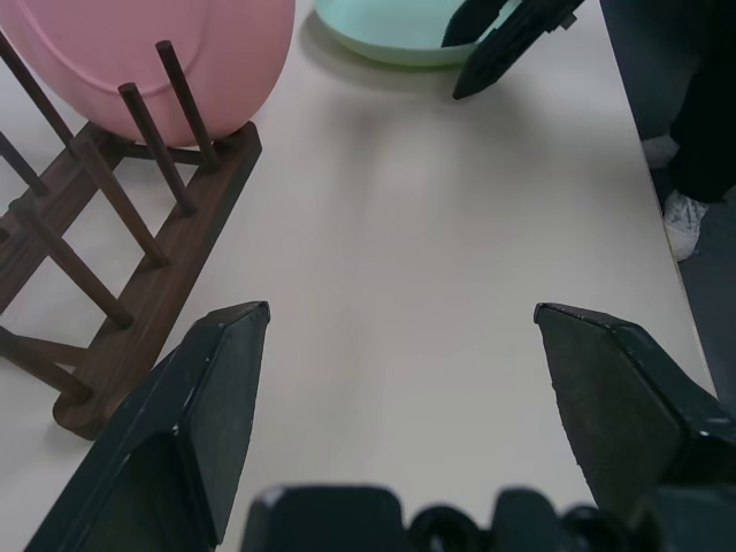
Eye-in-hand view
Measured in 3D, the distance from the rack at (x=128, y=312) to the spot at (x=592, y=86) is 0.337 m.
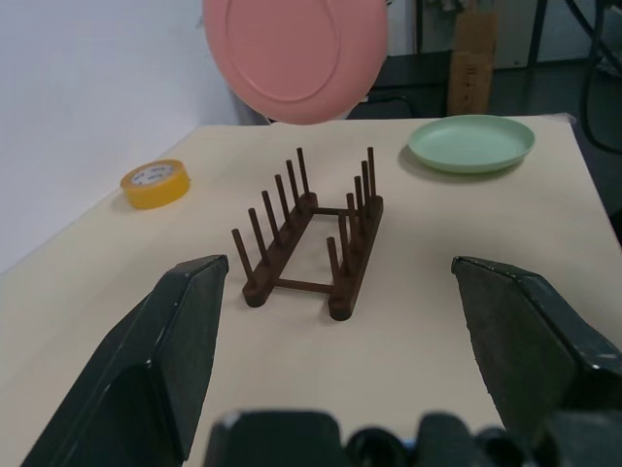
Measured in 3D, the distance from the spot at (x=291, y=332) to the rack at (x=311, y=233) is 0.159 m.
